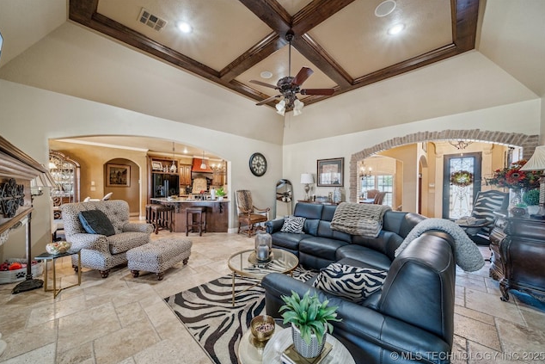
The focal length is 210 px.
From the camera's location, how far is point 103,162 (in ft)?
23.4

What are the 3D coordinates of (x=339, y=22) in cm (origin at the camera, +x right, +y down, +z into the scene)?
(86, -206, 271)

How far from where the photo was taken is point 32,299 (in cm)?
230

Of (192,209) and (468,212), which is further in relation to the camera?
(468,212)

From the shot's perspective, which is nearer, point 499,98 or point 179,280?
point 179,280

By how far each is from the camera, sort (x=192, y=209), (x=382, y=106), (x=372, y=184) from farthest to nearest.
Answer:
(x=372, y=184), (x=192, y=209), (x=382, y=106)

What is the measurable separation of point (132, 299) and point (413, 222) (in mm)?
3353

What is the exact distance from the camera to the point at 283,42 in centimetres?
300

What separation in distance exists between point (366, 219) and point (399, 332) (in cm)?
220

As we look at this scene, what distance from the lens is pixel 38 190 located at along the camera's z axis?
10.1 ft

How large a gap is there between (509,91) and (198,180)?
10.1m

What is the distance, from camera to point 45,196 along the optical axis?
3.29m

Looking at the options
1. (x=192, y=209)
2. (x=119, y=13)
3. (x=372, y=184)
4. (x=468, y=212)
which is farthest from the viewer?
(x=372, y=184)

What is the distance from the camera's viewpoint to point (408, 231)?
2.48m

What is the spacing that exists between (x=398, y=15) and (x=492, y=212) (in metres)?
3.85

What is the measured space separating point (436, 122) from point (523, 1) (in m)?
2.54

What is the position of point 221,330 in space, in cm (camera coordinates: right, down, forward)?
(-46, 134, 189)

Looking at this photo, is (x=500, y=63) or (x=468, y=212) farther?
(x=468, y=212)

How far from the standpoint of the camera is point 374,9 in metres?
2.48

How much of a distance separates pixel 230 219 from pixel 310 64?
4.15 metres

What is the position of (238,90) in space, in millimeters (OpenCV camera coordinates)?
(-755, -2026, 4649)

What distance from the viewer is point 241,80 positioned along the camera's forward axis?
171 inches

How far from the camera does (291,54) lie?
11.2ft
